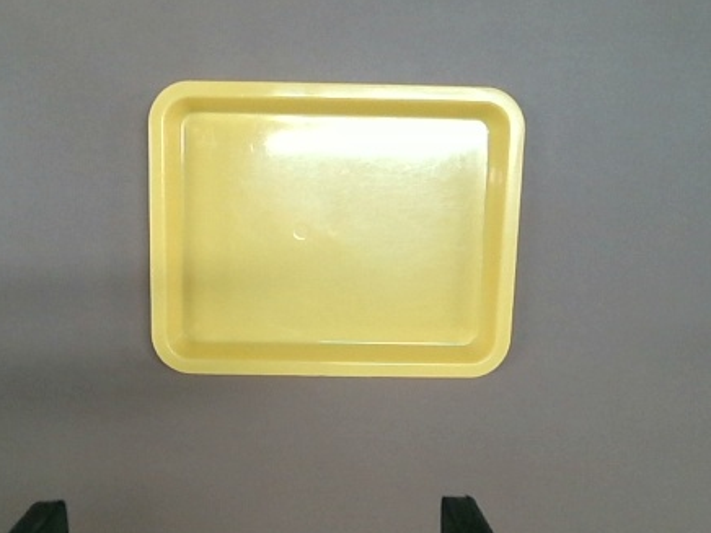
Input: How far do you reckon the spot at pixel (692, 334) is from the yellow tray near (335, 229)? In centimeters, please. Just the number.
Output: 36.2
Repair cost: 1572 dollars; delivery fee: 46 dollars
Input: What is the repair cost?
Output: 1572 dollars
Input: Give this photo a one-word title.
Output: Tray
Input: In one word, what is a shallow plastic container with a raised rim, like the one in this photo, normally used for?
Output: Carrying
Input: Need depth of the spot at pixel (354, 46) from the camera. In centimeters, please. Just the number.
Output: 57.7
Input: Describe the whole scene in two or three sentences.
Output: An empty yellow tray with rounded corners lies on a plain grey surface. Light reflects brightly off the upper part of its base. Two dark tips, probably the gripper's fingers, poke in at the bottom edge of the photo.
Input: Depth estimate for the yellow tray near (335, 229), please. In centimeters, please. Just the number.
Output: 59.7
